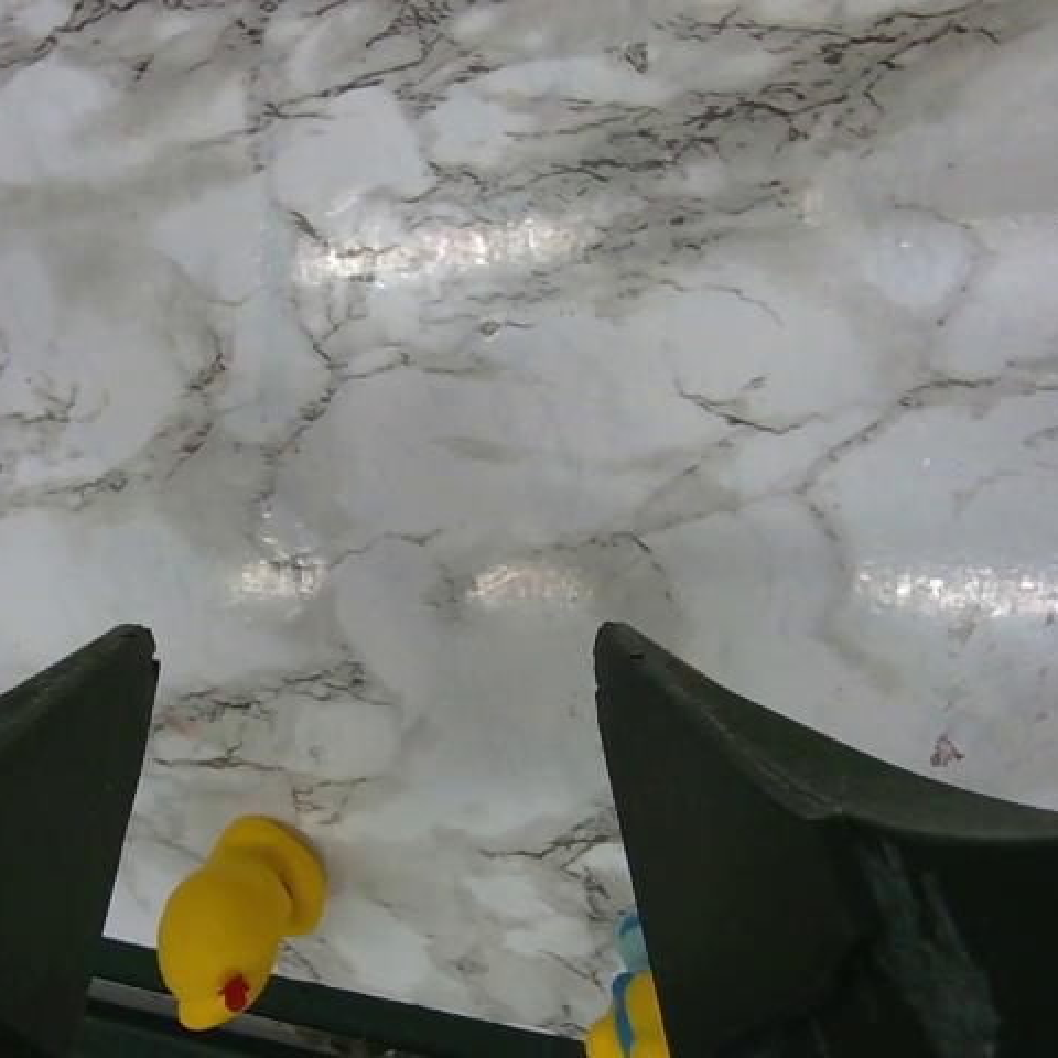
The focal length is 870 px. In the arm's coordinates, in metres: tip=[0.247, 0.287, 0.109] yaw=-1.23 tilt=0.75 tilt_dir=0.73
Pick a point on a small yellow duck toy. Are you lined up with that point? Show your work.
Small yellow duck toy: pixel (256, 893)
Spot straight below the gripper: (499, 543)
Error right in the image ≈ -0.064 m
Error up in the image ≈ -0.102 m
Image right, in the arm's axes = (cos(yaw), sin(yaw)) = (cos(-1.23), sin(-1.23)) = (0.334, -0.942)
Image up, in the arm's axes = (-sin(yaw), cos(yaw)) = (0.942, 0.334)
Move = error right × image right + error up × image up = -0.064 × (0.334, -0.942) + (-0.102) × (0.942, 0.334) = (-0.117, 0.026) m
New position = tip + move = (0.247, 0.287) + (-0.117, 0.026) = (0.130, 0.313) m
Length of the move = √((-0.117)² + 0.026²) = 0.120 m
Lined up (within 0.02 m)? 0.120 ≥ 0.02, so no
